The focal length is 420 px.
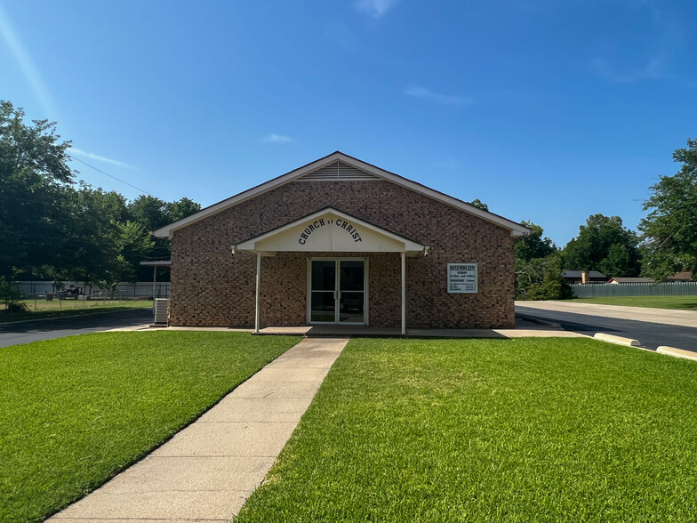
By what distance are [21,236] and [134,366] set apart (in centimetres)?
2155

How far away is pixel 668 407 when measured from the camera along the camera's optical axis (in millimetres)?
5293

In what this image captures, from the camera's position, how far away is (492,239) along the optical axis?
45.3 ft

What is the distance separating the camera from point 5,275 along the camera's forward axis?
24.8m

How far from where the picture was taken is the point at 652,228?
36.3 meters

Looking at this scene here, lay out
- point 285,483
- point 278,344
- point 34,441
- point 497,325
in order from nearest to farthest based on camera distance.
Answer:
point 285,483 < point 34,441 < point 278,344 < point 497,325

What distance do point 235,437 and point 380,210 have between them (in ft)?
35.3

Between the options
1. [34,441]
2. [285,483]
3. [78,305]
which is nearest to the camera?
[285,483]

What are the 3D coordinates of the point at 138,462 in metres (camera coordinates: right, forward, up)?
(-1.94, 3.85, -1.86)

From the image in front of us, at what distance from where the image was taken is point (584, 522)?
2.77 metres

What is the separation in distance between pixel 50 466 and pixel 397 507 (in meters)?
3.03

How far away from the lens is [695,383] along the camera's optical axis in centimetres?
661

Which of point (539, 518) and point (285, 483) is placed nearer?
point (539, 518)

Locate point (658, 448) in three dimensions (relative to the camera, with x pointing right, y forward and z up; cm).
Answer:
(296, 398, -179)

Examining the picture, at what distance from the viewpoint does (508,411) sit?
5094mm

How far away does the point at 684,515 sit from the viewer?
9.40 ft

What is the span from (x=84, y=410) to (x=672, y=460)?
6.32 meters

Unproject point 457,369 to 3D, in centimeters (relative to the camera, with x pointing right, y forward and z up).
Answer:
(197, 752, -195)

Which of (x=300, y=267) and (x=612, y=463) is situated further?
(x=300, y=267)

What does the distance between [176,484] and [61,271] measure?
30.3m

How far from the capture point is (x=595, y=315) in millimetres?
23719

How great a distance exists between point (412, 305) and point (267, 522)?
11.4 metres

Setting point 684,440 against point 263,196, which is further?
point 263,196
